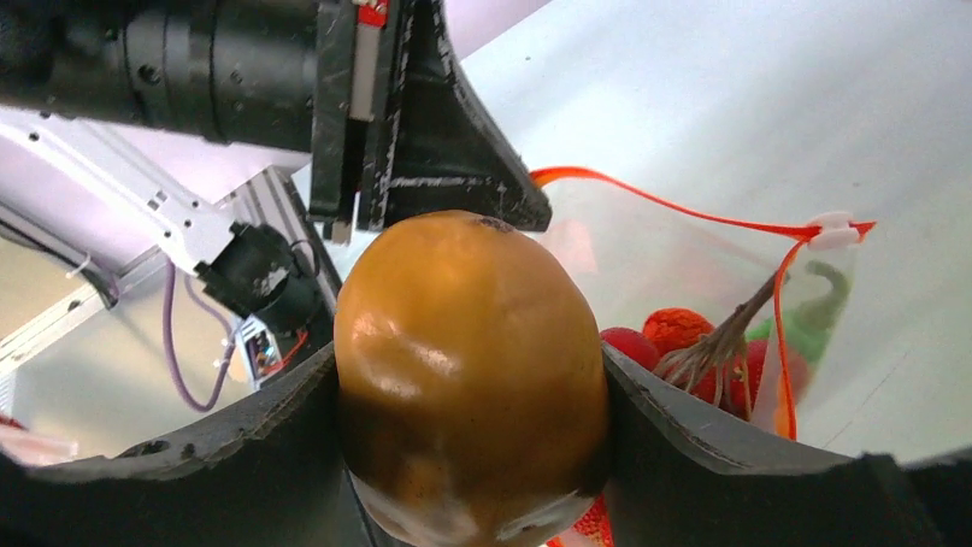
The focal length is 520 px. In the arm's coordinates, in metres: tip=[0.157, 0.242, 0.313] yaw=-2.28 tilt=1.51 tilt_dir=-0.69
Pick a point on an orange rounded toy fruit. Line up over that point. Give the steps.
Orange rounded toy fruit: pixel (475, 392)
Where the gripper would land: (472, 350)
Error right in the picture ≈ 0.015 m
Error up in the picture ≈ -0.033 m
Picture right, in the arm's axes = (cos(yaw), sin(yaw)) = (cos(-2.28), sin(-2.28)) = (-0.651, -0.759)
Picture up, in the arm's axes = (-sin(yaw), cos(yaw)) = (0.759, -0.651)
Move = error right × picture right + error up × picture up = 0.015 × (-0.651, -0.759) + (-0.033) × (0.759, -0.651) = (-0.035, 0.010) m
Goal = tip + move = (0.157, 0.242) + (-0.035, 0.010) = (0.122, 0.252) m
Length of the move = √((-0.035)² + 0.010²) = 0.036 m
Lined up to begin with (within 0.02 m)? 0.036 ≥ 0.02, so no
